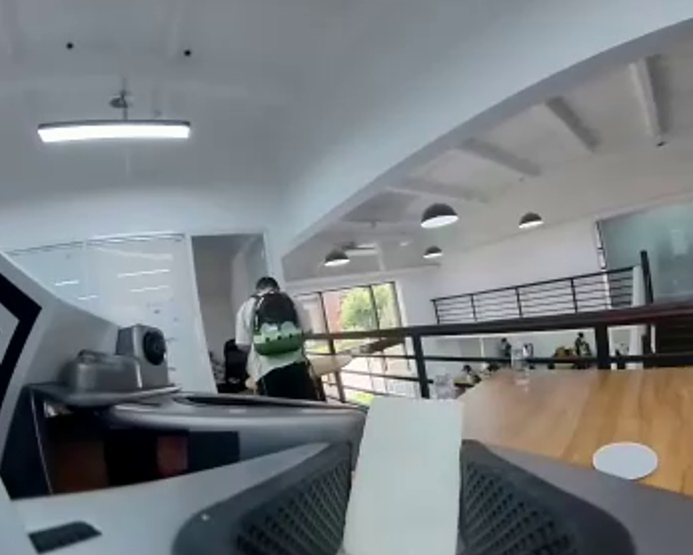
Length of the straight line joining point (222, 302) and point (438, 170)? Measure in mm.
4416 mm
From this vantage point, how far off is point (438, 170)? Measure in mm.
5006 mm
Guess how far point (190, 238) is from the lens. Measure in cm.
329.0 cm
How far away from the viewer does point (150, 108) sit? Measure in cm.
270.9 cm
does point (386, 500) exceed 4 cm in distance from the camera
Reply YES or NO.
YES
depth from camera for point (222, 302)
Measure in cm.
528.8 cm
